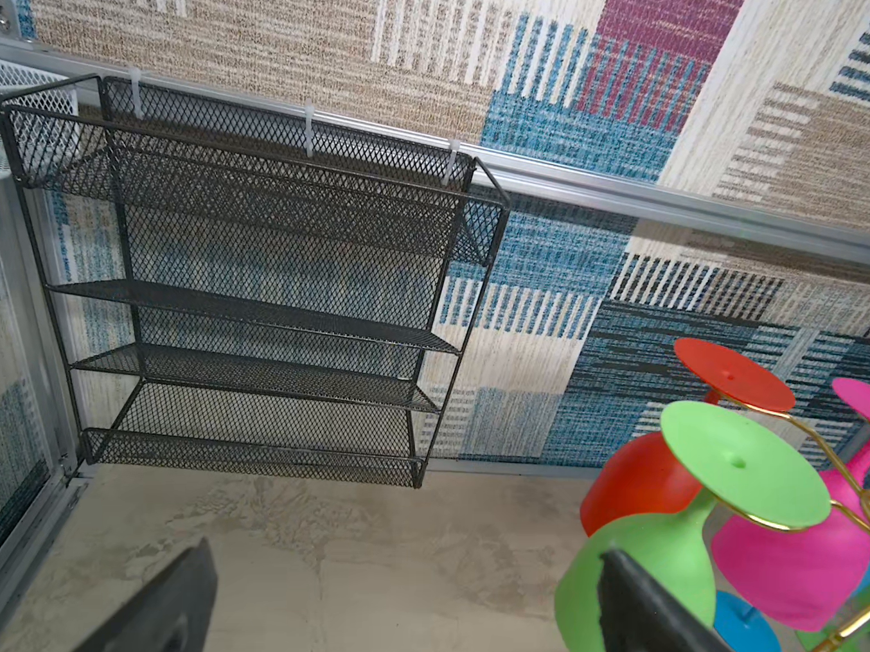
1. How far from the tips of my gripper is the rack near (324,333), in cm? Round it.
35
